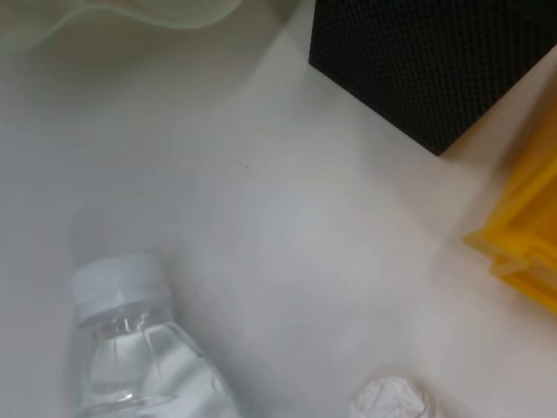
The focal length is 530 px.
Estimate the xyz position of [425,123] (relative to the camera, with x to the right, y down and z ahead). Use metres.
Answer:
(0.054, -0.033, 0.203)

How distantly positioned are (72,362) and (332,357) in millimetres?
102

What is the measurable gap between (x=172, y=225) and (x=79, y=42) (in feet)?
0.301

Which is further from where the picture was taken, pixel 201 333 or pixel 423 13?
pixel 201 333

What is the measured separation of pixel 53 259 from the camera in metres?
0.217

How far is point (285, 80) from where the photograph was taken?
0.231 metres

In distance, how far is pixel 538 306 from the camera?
213 mm

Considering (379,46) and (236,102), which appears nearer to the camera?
(379,46)

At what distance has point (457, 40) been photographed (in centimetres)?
15.1

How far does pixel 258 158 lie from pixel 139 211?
5.5 cm

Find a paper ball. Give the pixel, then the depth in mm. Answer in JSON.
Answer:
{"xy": [392, 401], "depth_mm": 204}

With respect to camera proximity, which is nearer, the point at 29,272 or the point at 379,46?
the point at 379,46

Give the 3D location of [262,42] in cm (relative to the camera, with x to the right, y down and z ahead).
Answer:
(-1.0, -7.4, 23.4)

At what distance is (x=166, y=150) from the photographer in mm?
225

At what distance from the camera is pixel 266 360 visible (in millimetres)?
209

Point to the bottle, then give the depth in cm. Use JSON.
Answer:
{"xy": [140, 349], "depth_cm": 18.7}

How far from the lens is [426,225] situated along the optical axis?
0.219m

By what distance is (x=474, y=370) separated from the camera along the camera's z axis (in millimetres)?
209

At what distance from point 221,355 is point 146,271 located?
0.050 meters
